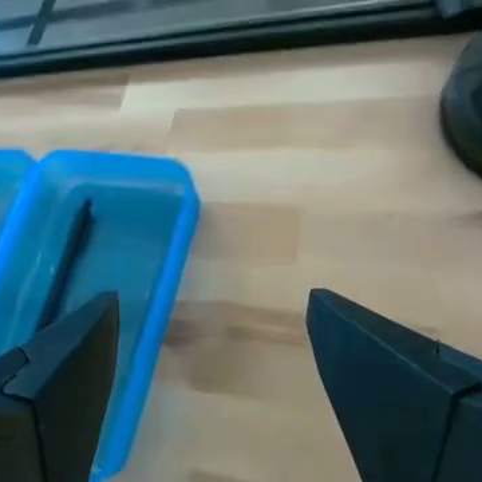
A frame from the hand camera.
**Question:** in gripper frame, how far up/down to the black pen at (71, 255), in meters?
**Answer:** down by 0.075 m

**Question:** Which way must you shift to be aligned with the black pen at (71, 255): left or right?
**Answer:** left

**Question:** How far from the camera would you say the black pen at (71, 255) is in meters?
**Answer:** 0.340 m

